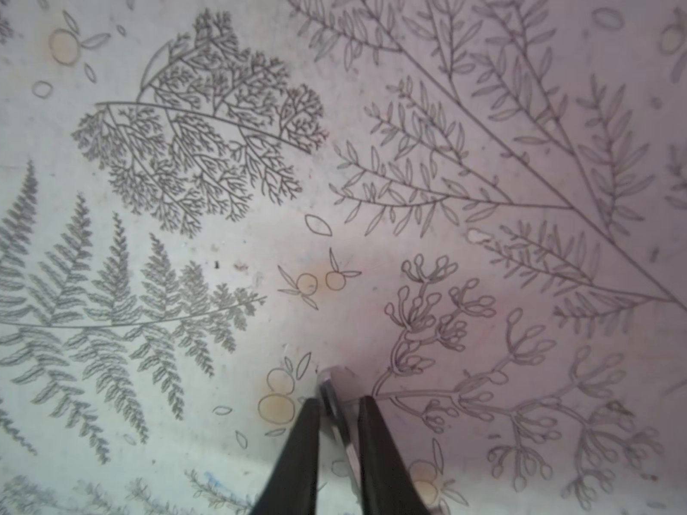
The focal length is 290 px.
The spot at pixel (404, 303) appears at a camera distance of ninety millimetres.
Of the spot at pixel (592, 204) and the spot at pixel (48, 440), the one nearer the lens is the spot at pixel (592, 204).
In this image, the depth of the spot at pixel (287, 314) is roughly ninety-three millimetres.
